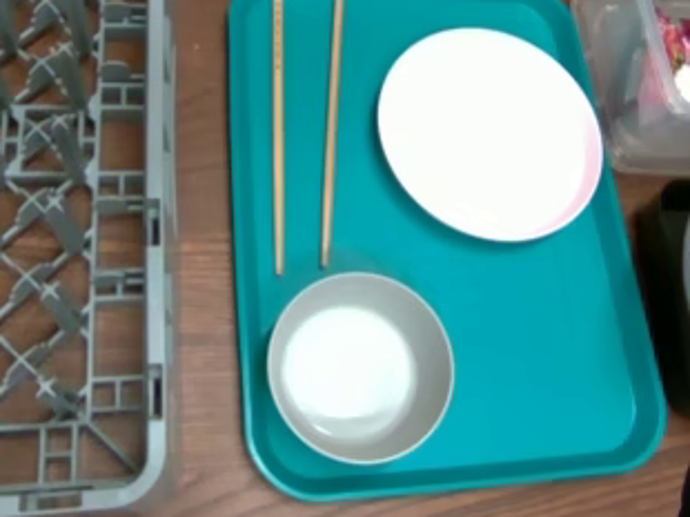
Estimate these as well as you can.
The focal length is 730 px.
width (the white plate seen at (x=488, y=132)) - 0.187 metres
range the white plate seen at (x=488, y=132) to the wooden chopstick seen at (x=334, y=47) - 0.143 metres
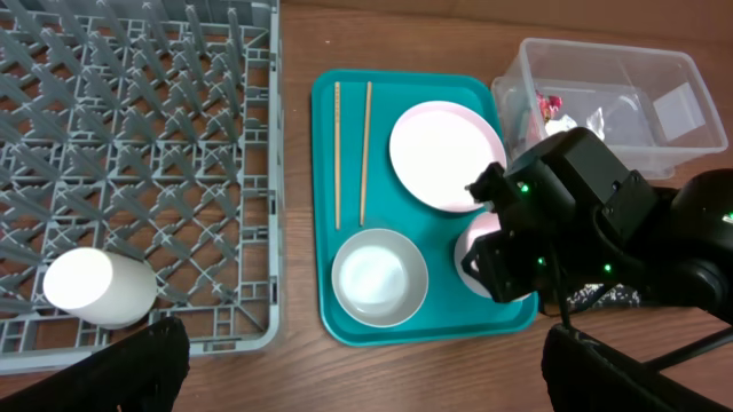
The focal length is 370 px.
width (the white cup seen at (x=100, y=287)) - 0.066 metres
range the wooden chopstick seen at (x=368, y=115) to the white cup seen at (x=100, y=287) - 0.408 metres
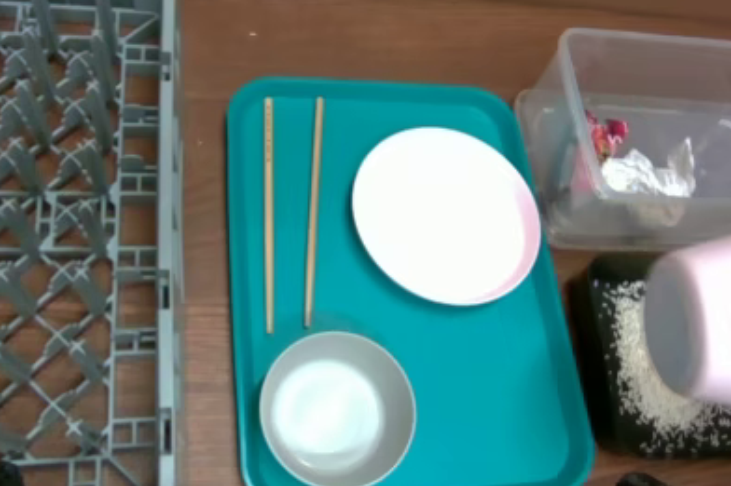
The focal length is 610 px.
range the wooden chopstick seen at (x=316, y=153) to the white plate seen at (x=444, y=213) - 0.137 metres
